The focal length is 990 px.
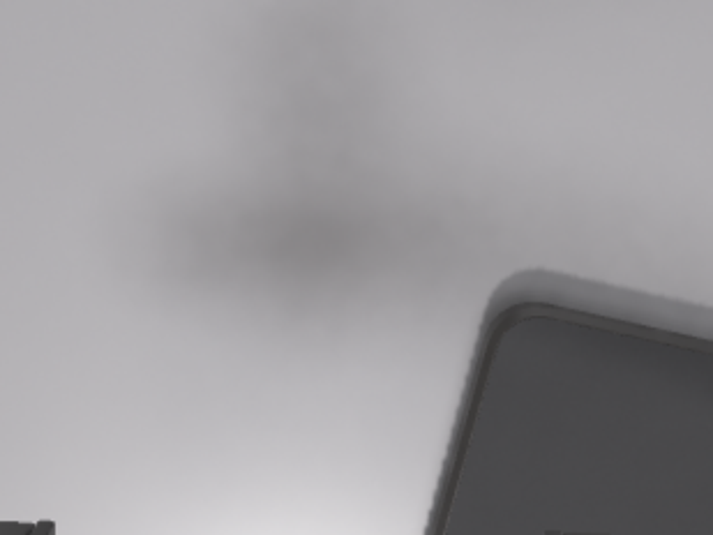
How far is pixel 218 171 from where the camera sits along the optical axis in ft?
0.686

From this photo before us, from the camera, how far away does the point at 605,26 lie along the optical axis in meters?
0.207

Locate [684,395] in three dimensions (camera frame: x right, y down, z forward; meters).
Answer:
(0.071, 0.028, 0.214)

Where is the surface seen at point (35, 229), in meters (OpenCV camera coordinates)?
(-0.069, -0.008, 0.210)

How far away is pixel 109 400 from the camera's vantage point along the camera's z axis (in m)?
0.218

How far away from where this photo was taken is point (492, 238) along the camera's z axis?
21.4 centimetres

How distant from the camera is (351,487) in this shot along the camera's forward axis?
0.224 metres

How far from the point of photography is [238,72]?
205 mm

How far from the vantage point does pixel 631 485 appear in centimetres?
21.8

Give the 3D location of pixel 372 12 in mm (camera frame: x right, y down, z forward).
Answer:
(3, -52, 204)

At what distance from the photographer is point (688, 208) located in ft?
0.705

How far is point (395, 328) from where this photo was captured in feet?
0.713
